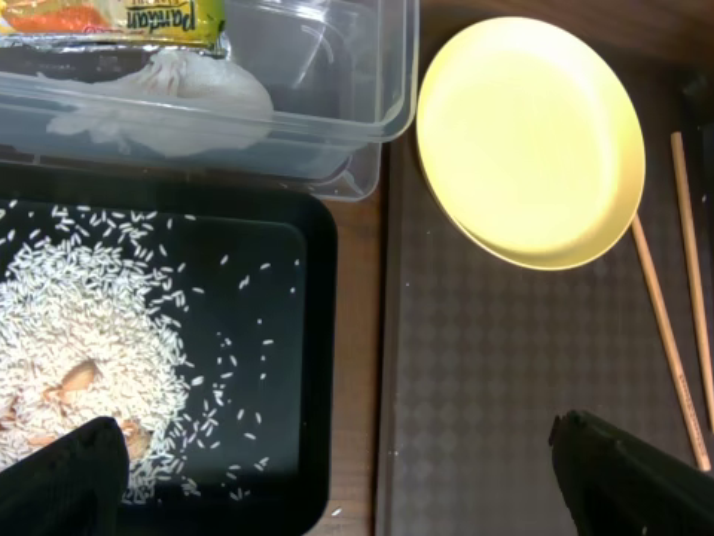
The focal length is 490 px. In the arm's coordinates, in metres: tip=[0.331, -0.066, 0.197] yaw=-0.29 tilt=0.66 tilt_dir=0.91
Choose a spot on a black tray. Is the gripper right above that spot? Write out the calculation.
Black tray: pixel (261, 225)
Going straight down, the gripper lands at: (241, 374)
Error right in the image ~ 0.008 m
Error up in the image ~ 0.091 m
Image right, in the arm's axes = (cos(yaw), sin(yaw)) = (cos(-0.29), sin(-0.29)) = (0.958, -0.286)
Image up, in the arm's axes = (-sin(yaw), cos(yaw)) = (0.286, 0.958)
Move = error right * image right + error up * image up = 0.008 * (0.958, -0.286) + 0.091 * (0.286, 0.958) = (0.034, 0.085) m
Target = tip + move = (0.331, -0.066) + (0.034, 0.085) = (0.365, 0.019) m
Length of the move = sqrt(0.034**2 + 0.085**2) = 0.092 m
Lined up (within 0.02 m)? 0.092 >= 0.02, so no
